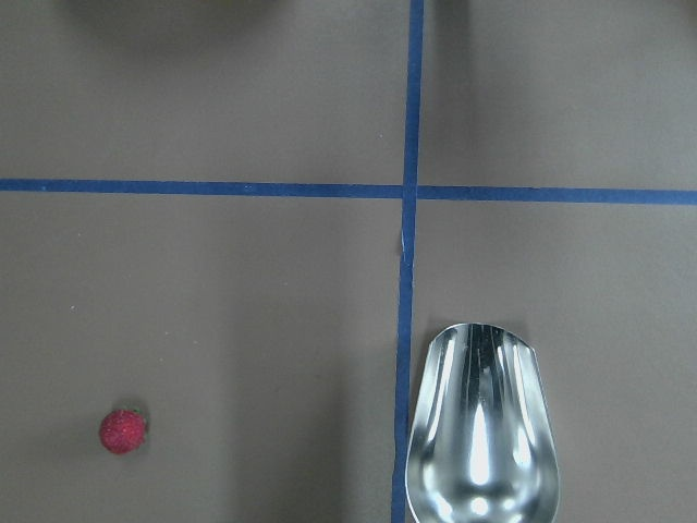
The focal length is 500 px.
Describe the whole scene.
A plain grey surface is crossed by two blue lines that meet at a right angle. A small red berry-like object lies at the lower left, and a shiny, curved metal scoop shape is at the lower right. The rest of the surface is empty apart from some soft shadows.
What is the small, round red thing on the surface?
It looks like a red berry, such as a strawberry or raspberry.
distance from camera to the surface at (123, 78)? Measure in centimeters. Just the number.
39.3
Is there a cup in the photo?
No, there is no cup in view.
